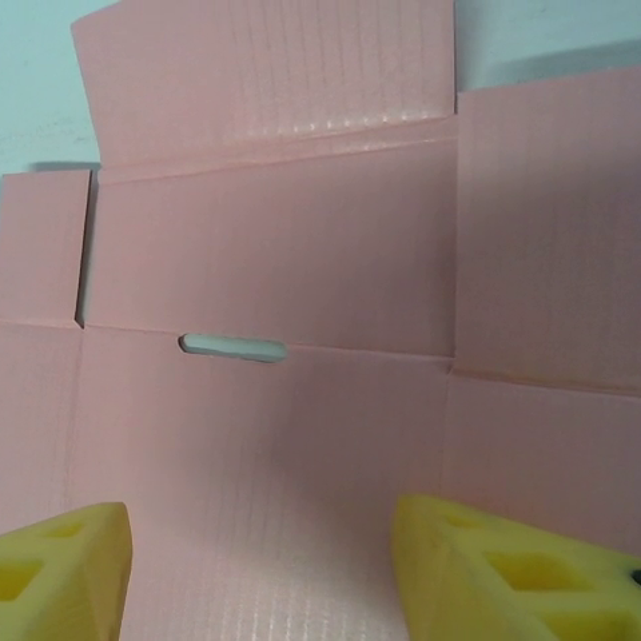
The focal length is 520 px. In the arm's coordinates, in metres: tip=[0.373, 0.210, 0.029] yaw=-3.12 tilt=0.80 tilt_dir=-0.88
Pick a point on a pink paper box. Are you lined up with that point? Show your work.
Pink paper box: at (295, 194)
Where the gripper would land if lowered straight down: (288, 506)
Offset right in the picture ~ 0.003 m
Offset up in the picture ~ 0.063 m
Picture right, in the arm's axes = (cos(yaw), sin(yaw)) = (cos(-3.12), sin(-3.12)) = (-1.000, -0.022)
Picture up, in the arm's axes = (-sin(yaw), cos(yaw)) = (0.022, -1.000)
Move = offset right * picture right + offset up * picture up = 0.003 * (-1.000, -0.022) + 0.063 * (0.022, -1.000) = (-0.002, -0.063) m
New position = tip + move = (0.373, 0.210) + (-0.002, -0.063) = (0.371, 0.147) m
Length of the move = sqrt((-0.002)**2 + (-0.063)**2) = 0.063 m
Lined up (within 0.02 m)? 0.063 >= 0.02, so no
